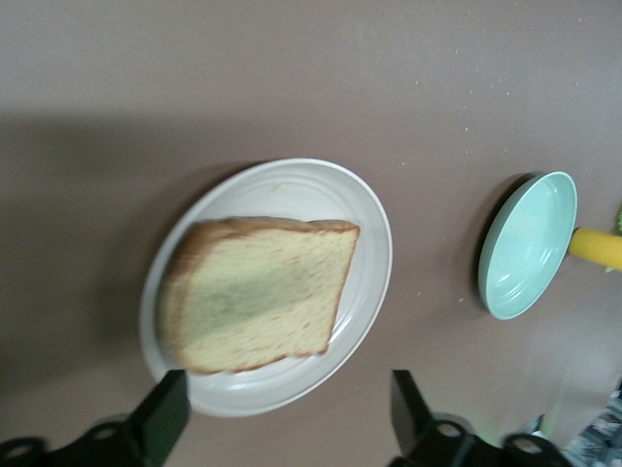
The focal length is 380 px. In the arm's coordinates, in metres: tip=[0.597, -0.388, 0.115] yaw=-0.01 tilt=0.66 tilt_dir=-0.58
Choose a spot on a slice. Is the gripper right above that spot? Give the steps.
Slice: at (258, 291)
Going straight down, the gripper lands at: (211, 284)
Offset right in the picture ≈ 0.031 m
Offset up in the picture ≈ -0.018 m
Picture right, in the arm's axes = (cos(yaw), sin(yaw)) = (cos(-0.01), sin(-0.01)) = (1.000, -0.010)
Picture up, in the arm's axes = (-sin(yaw), cos(yaw)) = (0.010, 1.000)
Move = offset right * picture right + offset up * picture up = 0.031 * (1.000, -0.010) + (-0.018) * (0.010, 1.000) = (0.031, -0.018) m
Goal = tip + move = (0.597, -0.388) + (0.031, -0.018) = (0.628, -0.406) m
Distance to move = sqrt(0.031^2 + (-0.018)^2) = 0.036 m
Lined up (within 0.02 m)? 0.036 >= 0.02, so no
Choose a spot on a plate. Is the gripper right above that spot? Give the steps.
Plate: at (373, 234)
Going straight down, the gripper lands at: (211, 284)
Offset right in the picture ≈ 0.145 m
Offset up in the picture ≈ -0.008 m (measured in the arm's xy plane; from this camera angle, the point appears above the landing spot)
Picture right, in the arm's axes = (cos(yaw), sin(yaw)) = (cos(-0.01), sin(-0.01)) = (1.000, -0.010)
Picture up, in the arm's axes = (-sin(yaw), cos(yaw)) = (0.010, 1.000)
Move = offset right * picture right + offset up * picture up = 0.145 * (1.000, -0.010) + (-0.008) * (0.010, 1.000) = (0.145, -0.009) m
Goal = tip + move = (0.597, -0.388) + (0.145, -0.009) = (0.742, -0.397) m
Distance to move = sqrt(0.145^2 + (-0.009)^2) = 0.145 m
Lined up (within 0.02 m)? 0.145 >= 0.02, so no
